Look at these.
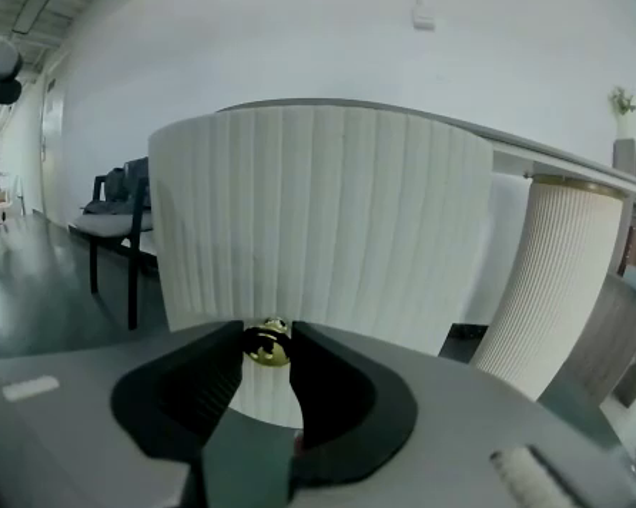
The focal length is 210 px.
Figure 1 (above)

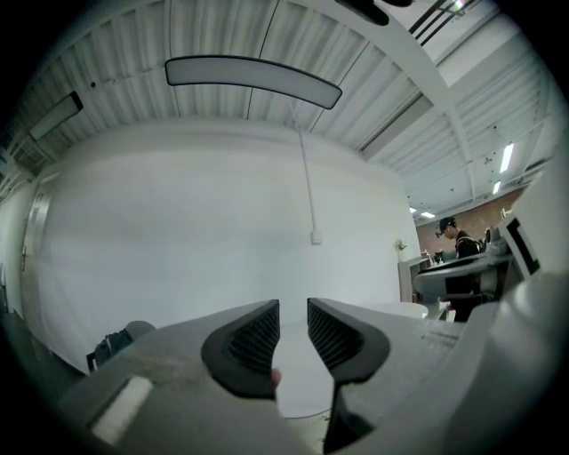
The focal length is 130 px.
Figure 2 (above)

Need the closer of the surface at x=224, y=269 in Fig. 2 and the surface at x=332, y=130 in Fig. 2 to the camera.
surface at x=224, y=269 in Fig. 2
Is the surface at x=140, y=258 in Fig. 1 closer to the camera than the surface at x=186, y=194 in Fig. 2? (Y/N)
N.
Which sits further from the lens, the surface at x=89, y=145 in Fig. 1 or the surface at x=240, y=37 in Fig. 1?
surface at x=89, y=145 in Fig. 1
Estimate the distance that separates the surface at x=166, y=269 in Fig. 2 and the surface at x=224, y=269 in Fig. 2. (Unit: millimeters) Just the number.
341
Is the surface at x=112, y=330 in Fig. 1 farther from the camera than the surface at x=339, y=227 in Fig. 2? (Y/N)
N.
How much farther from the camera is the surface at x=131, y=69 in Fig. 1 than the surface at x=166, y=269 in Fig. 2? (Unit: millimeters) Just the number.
100
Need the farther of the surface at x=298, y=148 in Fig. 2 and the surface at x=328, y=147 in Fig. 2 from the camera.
surface at x=328, y=147 in Fig. 2
